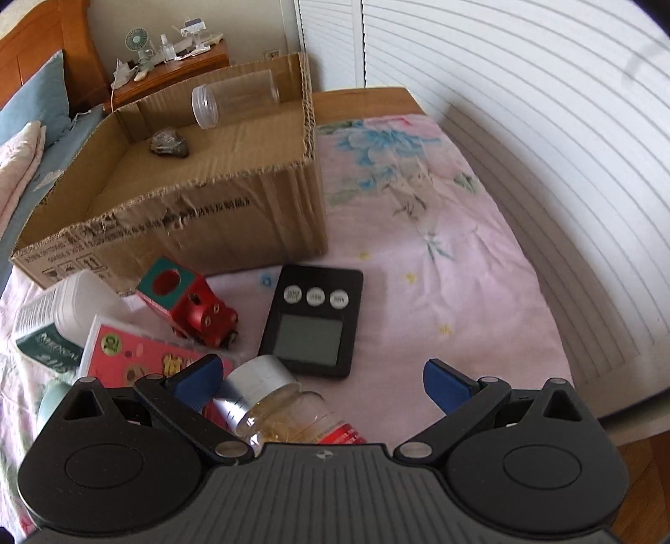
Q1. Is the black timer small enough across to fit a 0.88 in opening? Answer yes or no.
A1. No.

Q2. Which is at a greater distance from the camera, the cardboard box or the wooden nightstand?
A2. The wooden nightstand is farther.

